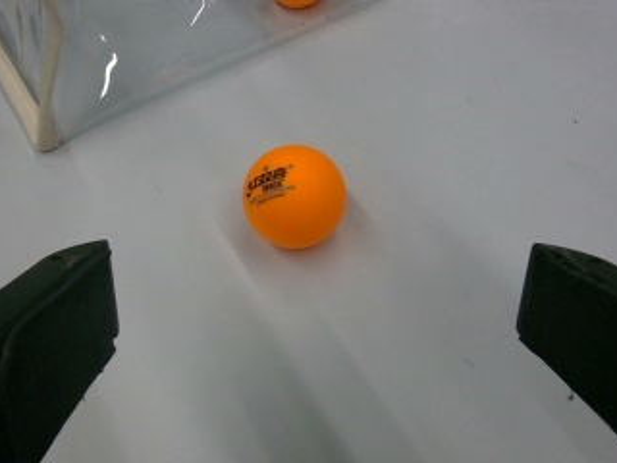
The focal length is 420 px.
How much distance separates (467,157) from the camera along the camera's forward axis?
0.654 ft

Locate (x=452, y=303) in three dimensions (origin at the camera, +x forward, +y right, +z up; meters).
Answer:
(0.165, 0.055, -0.028)

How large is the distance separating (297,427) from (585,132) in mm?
189

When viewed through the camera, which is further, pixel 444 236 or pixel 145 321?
pixel 444 236

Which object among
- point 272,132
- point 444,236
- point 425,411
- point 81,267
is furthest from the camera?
point 272,132

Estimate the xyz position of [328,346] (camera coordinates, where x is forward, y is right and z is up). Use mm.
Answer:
(156, 7, -42)

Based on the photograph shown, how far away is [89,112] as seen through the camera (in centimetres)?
20.8

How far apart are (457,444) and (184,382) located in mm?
96

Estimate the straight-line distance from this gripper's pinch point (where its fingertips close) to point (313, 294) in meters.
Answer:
0.06

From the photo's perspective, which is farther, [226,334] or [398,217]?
[398,217]

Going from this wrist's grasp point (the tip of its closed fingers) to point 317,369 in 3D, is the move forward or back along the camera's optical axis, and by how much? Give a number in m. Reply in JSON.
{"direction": "forward", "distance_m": 0.039}

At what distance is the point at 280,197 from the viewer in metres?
0.14

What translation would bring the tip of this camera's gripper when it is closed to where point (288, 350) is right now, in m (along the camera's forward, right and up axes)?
(0.042, -0.009, -0.037)

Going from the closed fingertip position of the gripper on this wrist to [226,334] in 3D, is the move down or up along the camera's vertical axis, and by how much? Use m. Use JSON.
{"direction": "down", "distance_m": 0.032}

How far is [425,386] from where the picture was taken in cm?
15.0

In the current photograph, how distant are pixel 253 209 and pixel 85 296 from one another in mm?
85

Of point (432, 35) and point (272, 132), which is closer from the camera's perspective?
point (272, 132)

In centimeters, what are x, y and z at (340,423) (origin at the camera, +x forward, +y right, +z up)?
(14.3, 1.1, -6.5)

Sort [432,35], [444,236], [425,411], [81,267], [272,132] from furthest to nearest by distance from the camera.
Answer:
[432,35]
[272,132]
[444,236]
[425,411]
[81,267]

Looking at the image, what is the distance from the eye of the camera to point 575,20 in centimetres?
24.8

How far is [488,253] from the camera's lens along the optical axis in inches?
6.92

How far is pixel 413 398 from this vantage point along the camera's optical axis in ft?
0.49

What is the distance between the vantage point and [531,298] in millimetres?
88

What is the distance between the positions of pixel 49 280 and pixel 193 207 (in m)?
0.12

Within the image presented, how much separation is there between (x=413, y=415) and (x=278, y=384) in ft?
0.15

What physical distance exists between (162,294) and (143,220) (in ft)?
0.12

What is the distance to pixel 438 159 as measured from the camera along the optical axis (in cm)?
19.8
